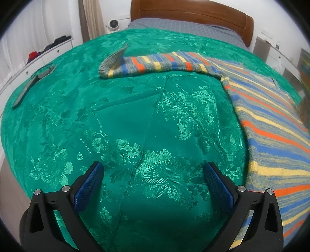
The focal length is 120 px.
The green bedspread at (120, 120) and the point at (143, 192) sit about 71 mm from each other.
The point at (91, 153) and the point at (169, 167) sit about 70 mm from each other.
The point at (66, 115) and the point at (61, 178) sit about 83 mm from each other.
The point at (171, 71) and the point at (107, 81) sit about 109 mm from each other.
